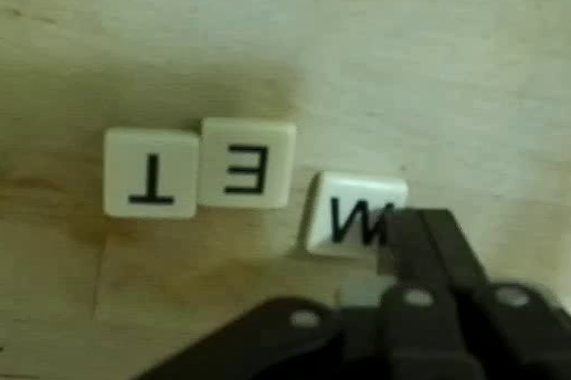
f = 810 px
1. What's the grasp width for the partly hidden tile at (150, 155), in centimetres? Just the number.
1.8
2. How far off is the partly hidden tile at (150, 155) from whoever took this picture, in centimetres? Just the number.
15.9
